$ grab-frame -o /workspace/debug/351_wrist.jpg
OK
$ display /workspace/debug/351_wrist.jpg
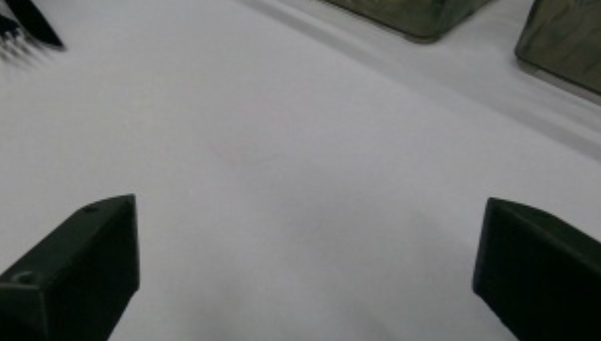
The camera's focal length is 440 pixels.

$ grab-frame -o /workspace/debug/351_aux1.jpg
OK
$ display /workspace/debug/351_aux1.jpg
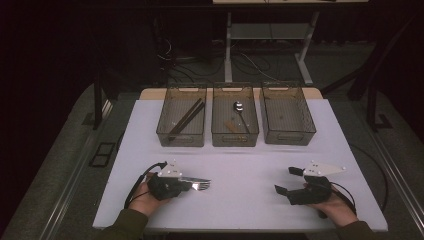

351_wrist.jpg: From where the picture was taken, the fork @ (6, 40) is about twenty-five centimetres away.
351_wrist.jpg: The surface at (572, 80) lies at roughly nineteen centimetres from the camera.
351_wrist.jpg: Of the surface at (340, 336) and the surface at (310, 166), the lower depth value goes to the surface at (340, 336).
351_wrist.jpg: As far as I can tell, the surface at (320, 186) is seventeen centimetres from the camera.
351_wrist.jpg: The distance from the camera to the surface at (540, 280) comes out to eight centimetres.
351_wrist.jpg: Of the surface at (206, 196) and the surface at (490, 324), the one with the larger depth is the surface at (206, 196).
